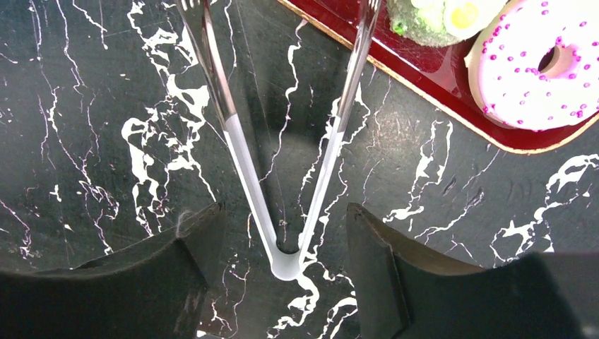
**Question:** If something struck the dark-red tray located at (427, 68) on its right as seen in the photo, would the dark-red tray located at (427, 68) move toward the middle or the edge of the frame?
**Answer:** the middle

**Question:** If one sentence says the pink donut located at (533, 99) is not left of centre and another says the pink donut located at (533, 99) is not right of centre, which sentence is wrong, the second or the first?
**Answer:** the second

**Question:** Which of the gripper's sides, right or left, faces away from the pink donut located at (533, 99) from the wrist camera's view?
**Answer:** left

